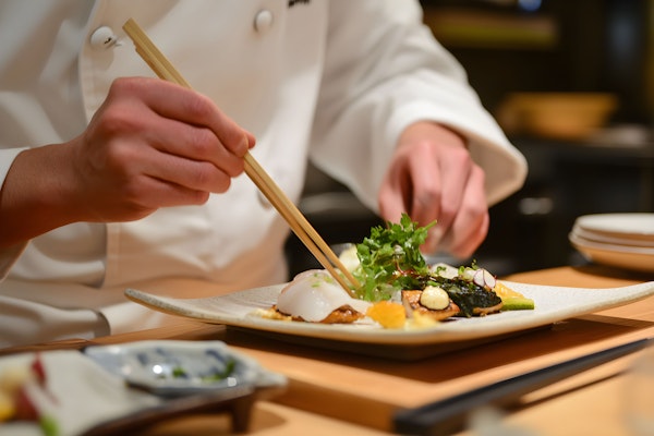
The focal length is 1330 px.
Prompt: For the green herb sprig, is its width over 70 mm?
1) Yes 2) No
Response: 2) No

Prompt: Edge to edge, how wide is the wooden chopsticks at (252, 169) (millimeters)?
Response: 9 mm.

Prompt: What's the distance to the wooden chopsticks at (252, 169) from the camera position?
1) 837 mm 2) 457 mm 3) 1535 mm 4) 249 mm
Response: 1) 837 mm

